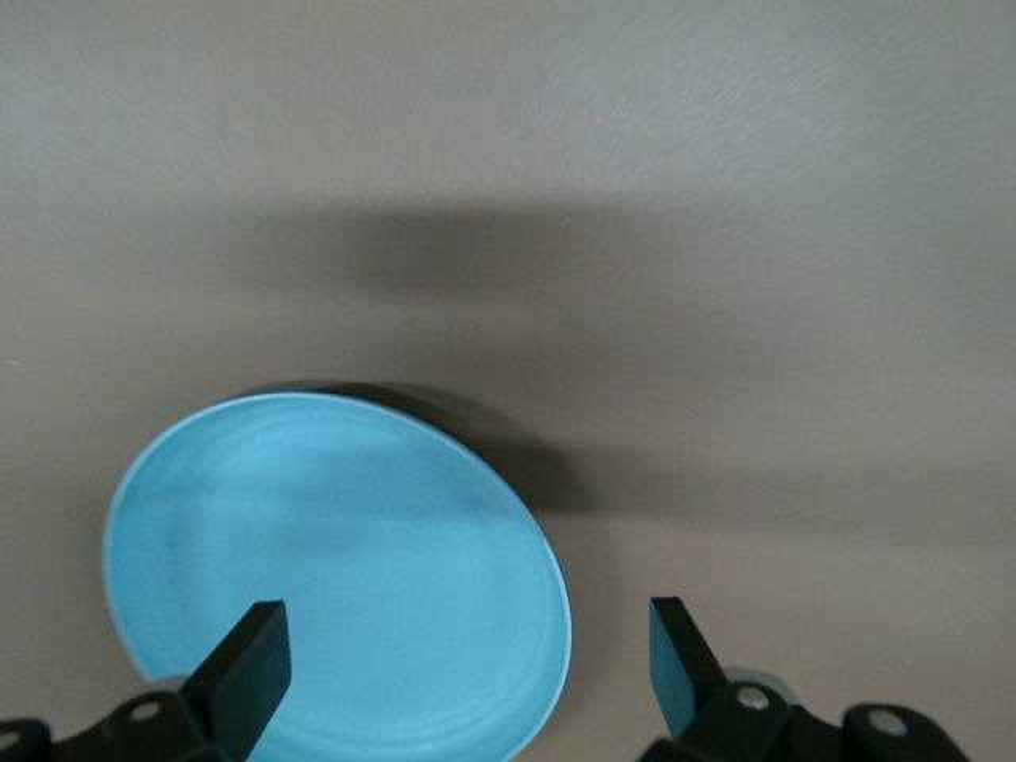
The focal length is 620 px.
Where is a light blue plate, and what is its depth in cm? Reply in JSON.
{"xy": [326, 504], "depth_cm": 26.1}
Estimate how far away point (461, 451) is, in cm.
22.8
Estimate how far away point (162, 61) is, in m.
0.214
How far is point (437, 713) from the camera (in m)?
0.286
